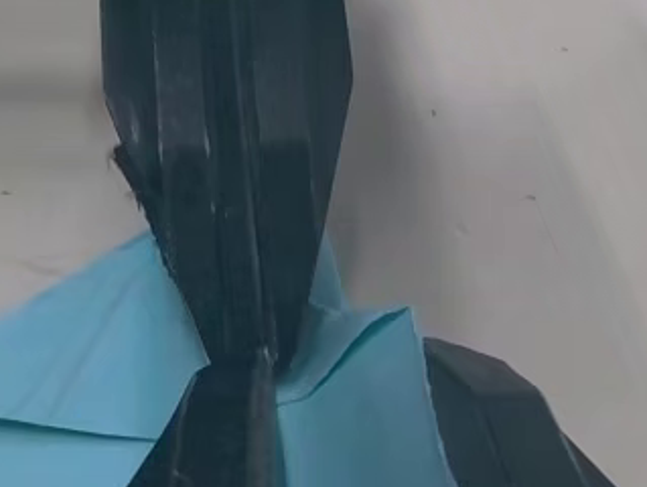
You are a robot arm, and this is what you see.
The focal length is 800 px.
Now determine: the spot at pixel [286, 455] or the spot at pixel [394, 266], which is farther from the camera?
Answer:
spot at pixel [394, 266]
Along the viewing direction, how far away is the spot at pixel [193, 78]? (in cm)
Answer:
10.4
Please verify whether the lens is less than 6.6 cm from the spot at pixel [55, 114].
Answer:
No
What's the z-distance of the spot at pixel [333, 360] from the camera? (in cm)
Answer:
10.6
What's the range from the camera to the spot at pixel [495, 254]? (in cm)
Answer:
13.9
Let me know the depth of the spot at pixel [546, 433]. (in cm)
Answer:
7.1
